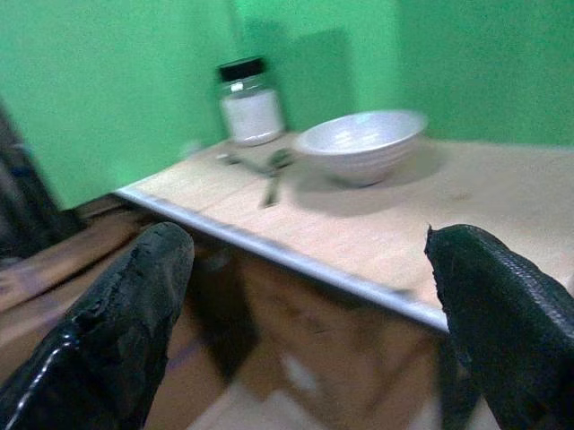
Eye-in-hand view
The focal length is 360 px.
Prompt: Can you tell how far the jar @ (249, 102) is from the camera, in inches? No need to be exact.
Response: Roughly 27in.

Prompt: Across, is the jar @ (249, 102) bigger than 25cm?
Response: no

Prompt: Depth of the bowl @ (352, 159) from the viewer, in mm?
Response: 397mm or so.

